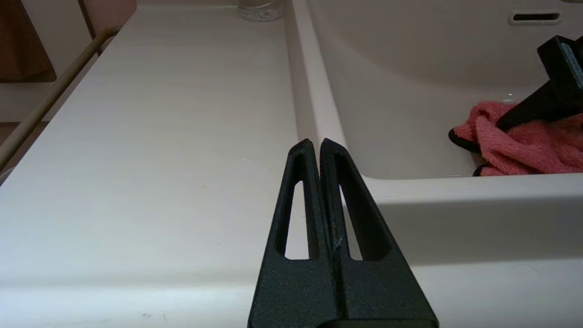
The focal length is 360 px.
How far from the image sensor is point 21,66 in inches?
22.06

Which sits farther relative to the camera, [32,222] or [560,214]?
[32,222]

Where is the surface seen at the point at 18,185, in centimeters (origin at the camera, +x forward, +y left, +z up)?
(25.6, 20.3, -1.6)

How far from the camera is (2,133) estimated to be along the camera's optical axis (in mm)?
680

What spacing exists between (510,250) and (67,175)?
307 millimetres

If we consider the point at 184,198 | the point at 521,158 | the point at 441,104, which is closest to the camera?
the point at 184,198

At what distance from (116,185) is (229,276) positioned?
11.7 cm

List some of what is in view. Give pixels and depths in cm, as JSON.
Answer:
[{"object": "towel", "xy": [537, 146], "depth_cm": 30.0}, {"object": "counter", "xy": [153, 129], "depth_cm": 31.1}]

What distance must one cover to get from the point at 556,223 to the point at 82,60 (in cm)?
51.4

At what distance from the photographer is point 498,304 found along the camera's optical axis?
0.196 m

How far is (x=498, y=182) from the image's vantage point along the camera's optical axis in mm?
181

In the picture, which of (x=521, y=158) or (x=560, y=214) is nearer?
(x=560, y=214)

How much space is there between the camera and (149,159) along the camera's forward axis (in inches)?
11.09

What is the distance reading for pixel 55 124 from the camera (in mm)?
312

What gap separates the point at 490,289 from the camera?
0.654 feet

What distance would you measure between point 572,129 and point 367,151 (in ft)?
0.578

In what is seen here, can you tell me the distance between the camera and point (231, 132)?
311 mm

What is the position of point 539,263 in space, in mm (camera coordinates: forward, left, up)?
(211, -148, -59)
